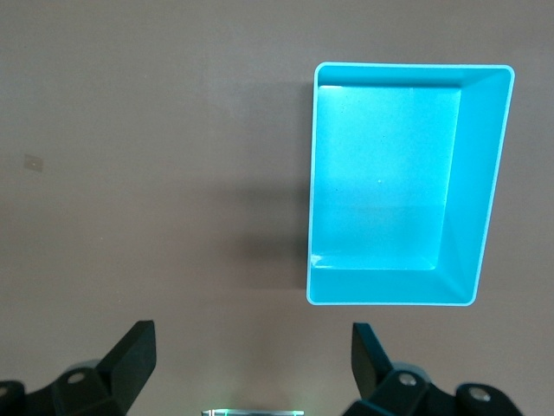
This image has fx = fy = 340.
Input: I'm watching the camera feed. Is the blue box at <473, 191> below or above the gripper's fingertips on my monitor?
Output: In the image, the blue box at <473, 191> is above the gripper's fingertips.
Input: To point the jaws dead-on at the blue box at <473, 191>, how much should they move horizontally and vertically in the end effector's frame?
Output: Go 287 millimetres to the right and 50 millimetres up.
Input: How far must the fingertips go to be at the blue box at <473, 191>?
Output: 423 millimetres from the fingertips.
